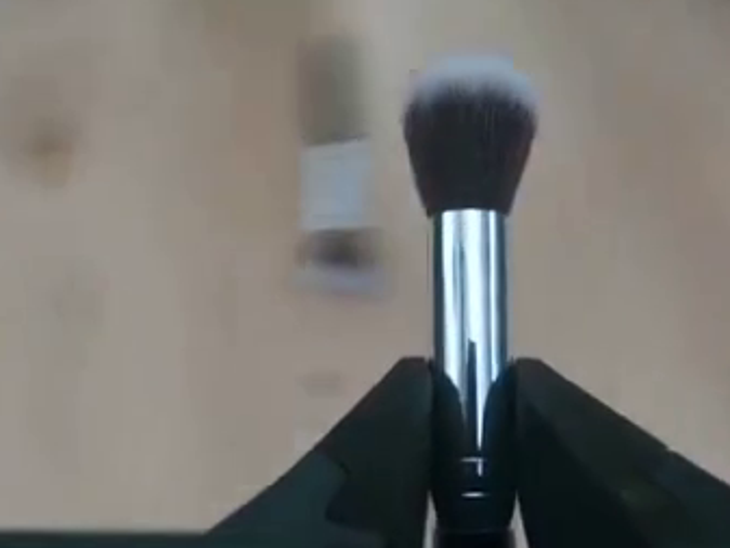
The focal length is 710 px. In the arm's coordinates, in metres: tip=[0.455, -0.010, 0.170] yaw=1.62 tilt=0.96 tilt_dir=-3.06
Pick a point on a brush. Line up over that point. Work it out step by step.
Brush: pixel (471, 222)
Spot straight below the gripper: (473, 405)
Gap right in the picture ~ 0.000 m
Gap up in the picture ~ 0.017 m
Picture right, in the arm's axes = (cos(yaw), sin(yaw)) = (cos(1.62), sin(1.62)) = (-0.049, 0.999)
Picture up, in the arm's axes = (-sin(yaw), cos(yaw)) = (-0.999, -0.049)
Move = gap right * picture right + gap up * picture up = 0.000 * (-0.049, 0.999) + 0.017 * (-0.999, -0.049) = (-0.017, -0.001) m
Target = tip + move = (0.455, -0.010) + (-0.017, -0.001) = (0.438, -0.011) m
Length of the move = sqrt((-0.017)**2 + (-0.001)**2) = 0.017 m
Lined up before the move (within 0.02 m)? 0.017 < 0.02, so yes
